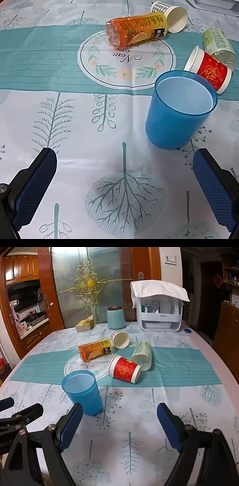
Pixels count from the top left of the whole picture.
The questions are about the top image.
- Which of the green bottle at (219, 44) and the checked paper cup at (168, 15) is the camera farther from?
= checked paper cup
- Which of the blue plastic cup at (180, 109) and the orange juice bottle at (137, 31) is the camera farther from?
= orange juice bottle
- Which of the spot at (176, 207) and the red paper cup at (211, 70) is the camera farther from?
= red paper cup at (211, 70)
